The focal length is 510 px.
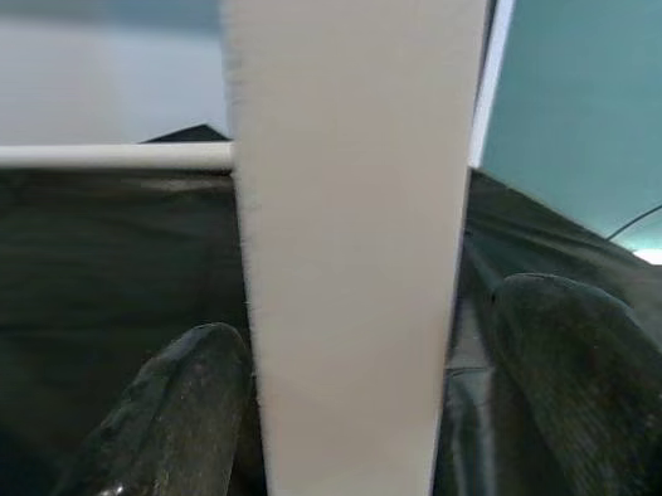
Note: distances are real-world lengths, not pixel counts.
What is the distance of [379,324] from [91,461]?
2.00 inches

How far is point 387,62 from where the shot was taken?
78mm

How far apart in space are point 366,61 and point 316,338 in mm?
47

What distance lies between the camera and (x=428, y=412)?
0.342ft

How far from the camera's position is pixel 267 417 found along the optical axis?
0.340ft

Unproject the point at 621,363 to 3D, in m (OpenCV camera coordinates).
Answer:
(0.039, 0.016, 0.069)

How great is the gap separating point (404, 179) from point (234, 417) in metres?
0.056

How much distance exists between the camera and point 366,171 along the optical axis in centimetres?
8.2

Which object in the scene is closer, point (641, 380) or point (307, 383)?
point (641, 380)

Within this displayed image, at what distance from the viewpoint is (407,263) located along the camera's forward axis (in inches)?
3.43

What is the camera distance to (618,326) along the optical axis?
7.6cm

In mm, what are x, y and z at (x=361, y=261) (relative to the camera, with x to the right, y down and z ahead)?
(5, 2, 86)

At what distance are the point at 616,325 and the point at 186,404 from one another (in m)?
0.064

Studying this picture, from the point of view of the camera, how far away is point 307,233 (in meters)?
0.084

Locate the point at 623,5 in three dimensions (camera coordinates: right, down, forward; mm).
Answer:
(464, -385, 824)

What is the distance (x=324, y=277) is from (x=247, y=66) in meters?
0.036

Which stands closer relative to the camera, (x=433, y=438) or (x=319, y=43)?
(x=319, y=43)

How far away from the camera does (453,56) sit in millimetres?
76

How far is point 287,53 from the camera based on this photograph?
74mm

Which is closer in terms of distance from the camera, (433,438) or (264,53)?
(264,53)

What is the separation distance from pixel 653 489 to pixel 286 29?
0.075m
